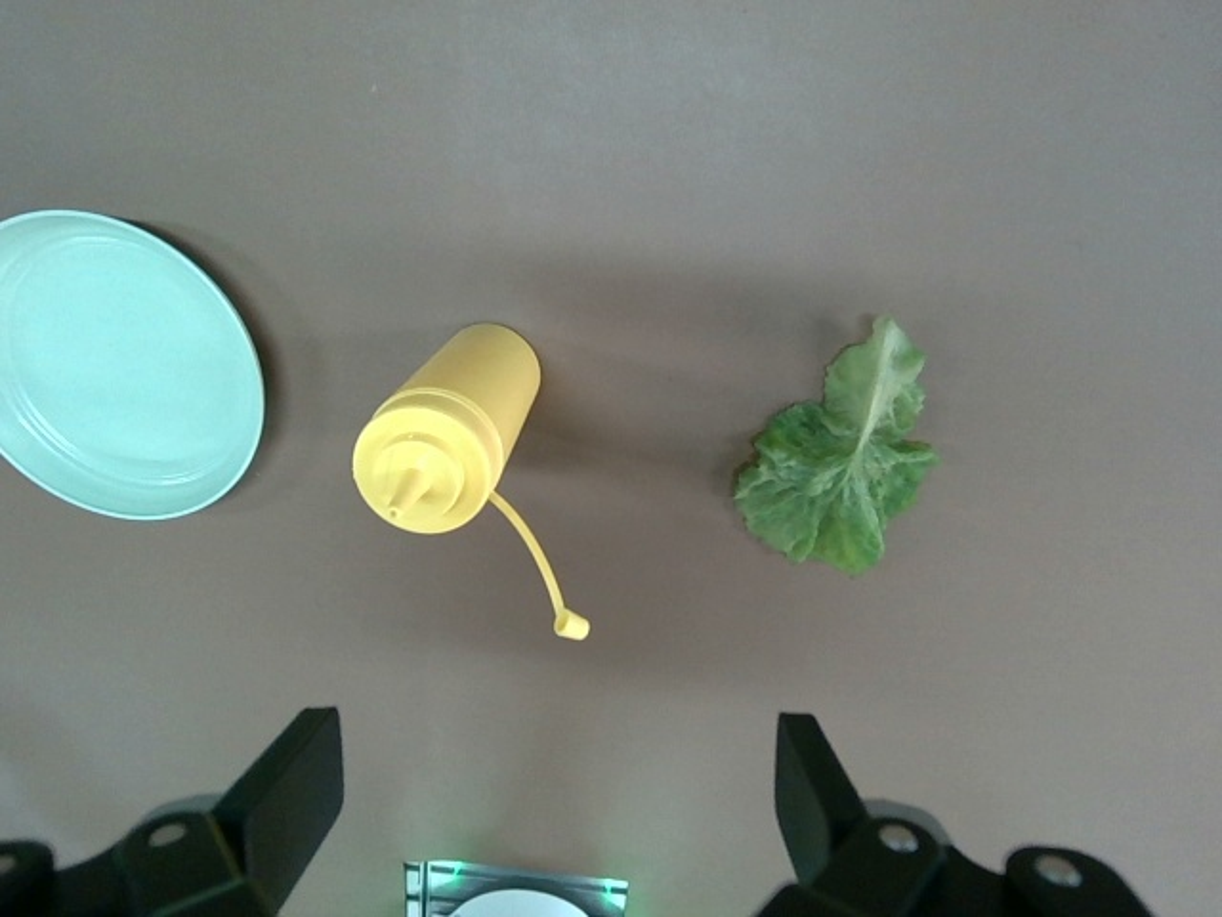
- For the yellow squeeze bottle at (x=430, y=457) and the mint green plate at (x=128, y=363), whose distance to the camera is larger?
- The mint green plate
- How broad is the green lettuce leaf at (x=821, y=491) in centimeters?
- 10.1 centimeters
- What length does the green lettuce leaf at (x=821, y=491) have in centimeters?
- 15.8 centimeters
